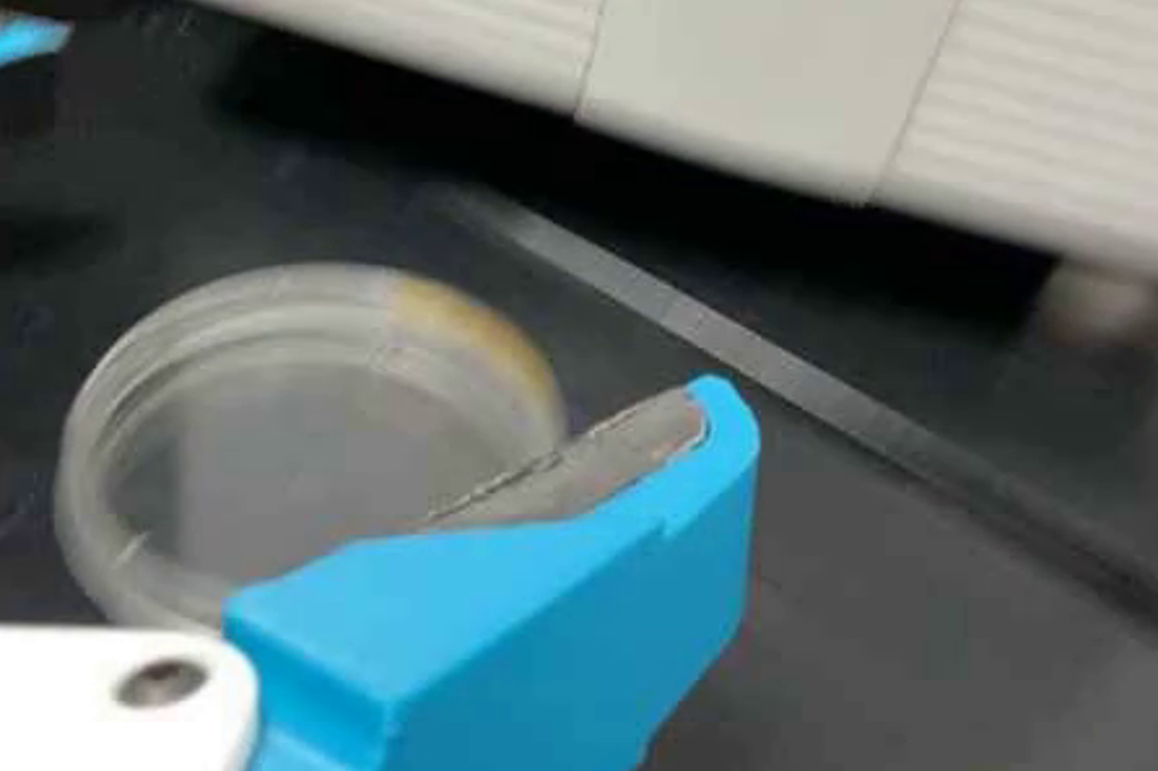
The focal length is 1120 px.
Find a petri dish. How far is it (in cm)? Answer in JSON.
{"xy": [286, 414], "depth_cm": 25.1}
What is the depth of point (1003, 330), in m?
0.34
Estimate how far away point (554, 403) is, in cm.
27.2
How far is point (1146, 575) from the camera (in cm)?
26.6
